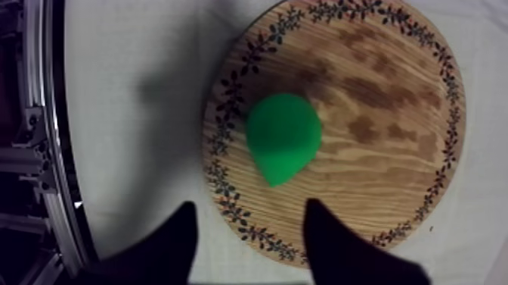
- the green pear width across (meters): 0.062
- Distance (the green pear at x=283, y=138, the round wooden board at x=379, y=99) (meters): 0.120
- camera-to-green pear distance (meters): 0.227
